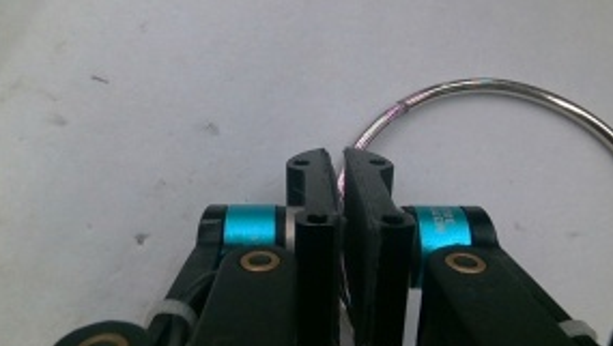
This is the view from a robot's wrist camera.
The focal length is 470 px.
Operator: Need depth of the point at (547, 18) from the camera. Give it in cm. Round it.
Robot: Relative to the camera, the point at (547, 18) sits at a depth of 14 centimetres.
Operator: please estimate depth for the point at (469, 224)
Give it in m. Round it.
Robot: Measured from the camera, the point at (469, 224) is 0.08 metres away.
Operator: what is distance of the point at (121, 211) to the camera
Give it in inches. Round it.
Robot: The point at (121, 211) has a depth from the camera of 4 inches.
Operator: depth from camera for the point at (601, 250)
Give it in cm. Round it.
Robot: The point at (601, 250) is at a depth of 12 centimetres.
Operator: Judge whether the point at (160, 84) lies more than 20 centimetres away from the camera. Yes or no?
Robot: No
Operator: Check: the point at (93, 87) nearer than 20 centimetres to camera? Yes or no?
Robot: Yes
